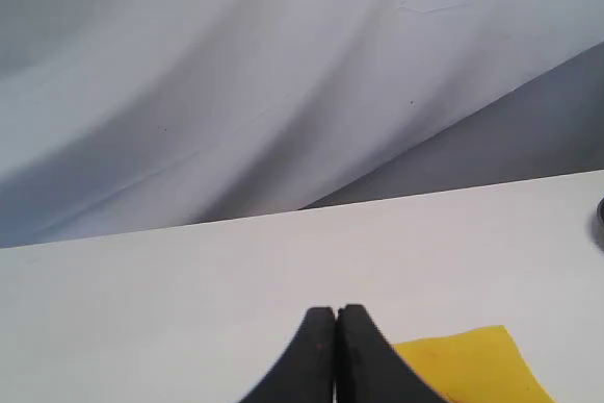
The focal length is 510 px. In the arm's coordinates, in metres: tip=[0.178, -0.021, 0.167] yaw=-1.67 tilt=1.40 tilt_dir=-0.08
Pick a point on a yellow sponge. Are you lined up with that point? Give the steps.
Yellow sponge: pixel (489, 384)
Spot straight below the gripper: below the picture
Gap right in the picture ~ 0.064 m
Gap up in the picture ~ 0.087 m
Picture right, in the arm's axes = (cos(yaw), sin(yaw)) = (cos(-1.67), sin(-1.67)) = (-0.099, -0.995)
Picture up, in the arm's axes = (-sin(yaw), cos(yaw)) = (0.995, -0.099)
Move = gap right * picture right + gap up * picture up = 0.064 * (-0.099, -0.995) + 0.087 * (0.995, -0.099) = (0.080, -0.072) m
Goal = tip + move = (0.178, -0.021) + (0.080, -0.072) = (0.258, -0.093) m
Distance to move = sqrt(0.080**2 + (-0.072)**2) = 0.108 m
Lined up (within 0.02 m)? 0.108 >= 0.02, so no
